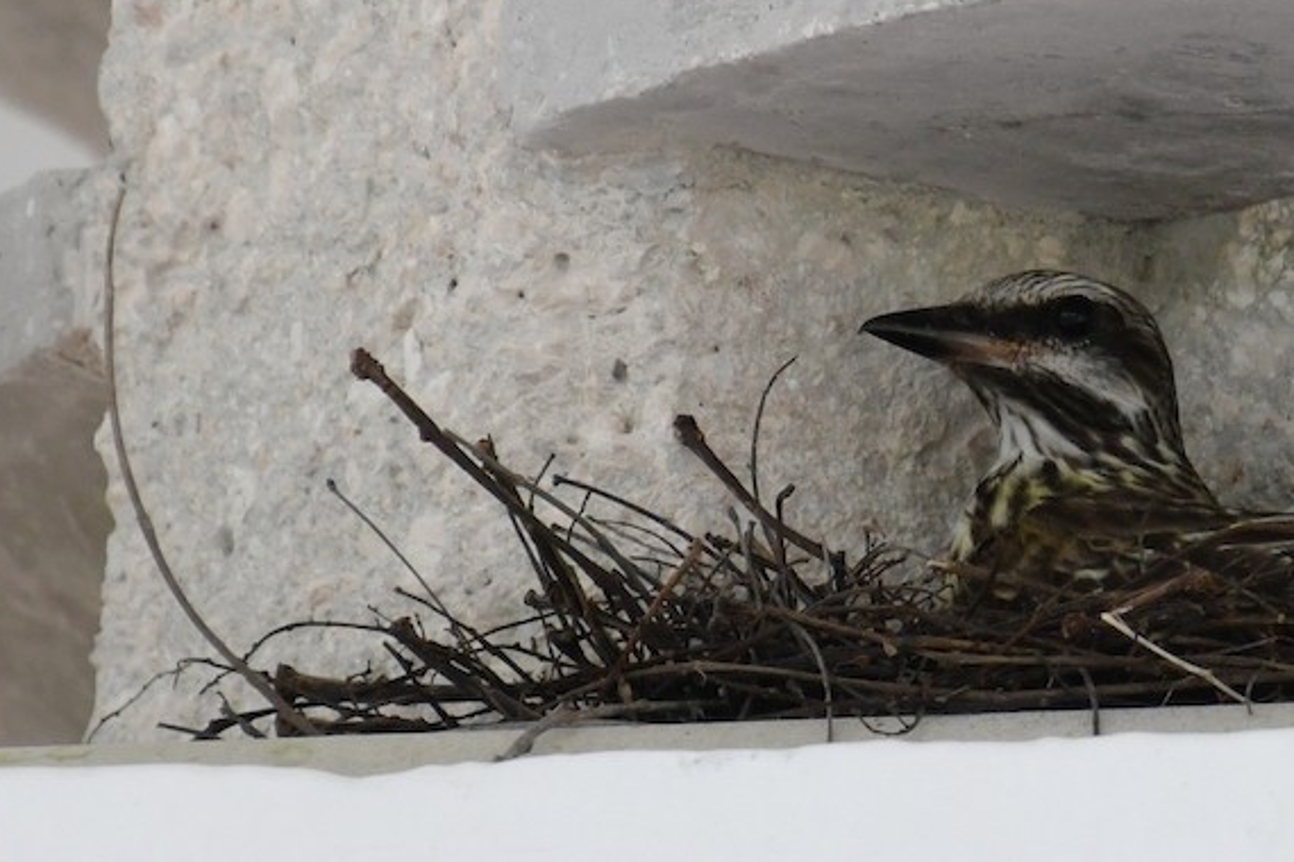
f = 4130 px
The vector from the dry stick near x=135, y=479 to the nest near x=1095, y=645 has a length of 24 centimeters.
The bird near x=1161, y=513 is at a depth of 79 centimeters.
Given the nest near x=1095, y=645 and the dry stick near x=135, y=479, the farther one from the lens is the dry stick.
